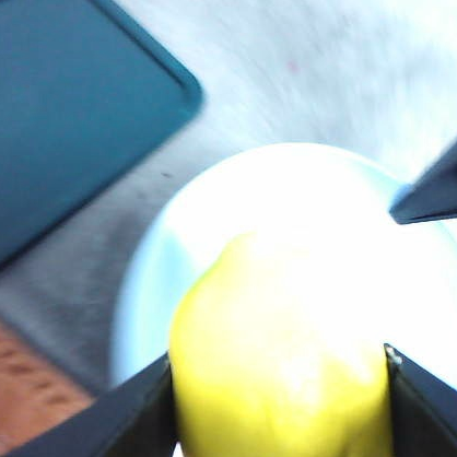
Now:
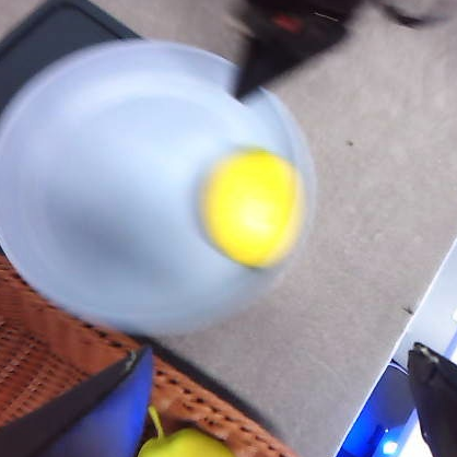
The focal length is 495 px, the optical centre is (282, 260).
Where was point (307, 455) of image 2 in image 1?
out of view
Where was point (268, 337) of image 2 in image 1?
hidden
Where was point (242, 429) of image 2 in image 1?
out of view
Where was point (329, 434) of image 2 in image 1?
out of view
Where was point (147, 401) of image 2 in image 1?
on the gripper
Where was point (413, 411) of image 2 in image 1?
on the gripper
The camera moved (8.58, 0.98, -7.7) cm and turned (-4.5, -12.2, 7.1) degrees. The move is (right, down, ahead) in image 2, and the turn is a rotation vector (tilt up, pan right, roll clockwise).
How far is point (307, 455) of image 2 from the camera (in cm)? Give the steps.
Match in image 1: out of view, so can't triangulate
Estimated depth ≈ 37.7 cm
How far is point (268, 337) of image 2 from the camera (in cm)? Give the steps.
Match in image 1: hidden, so can't triangulate
Estimated depth ≈ 39.9 cm
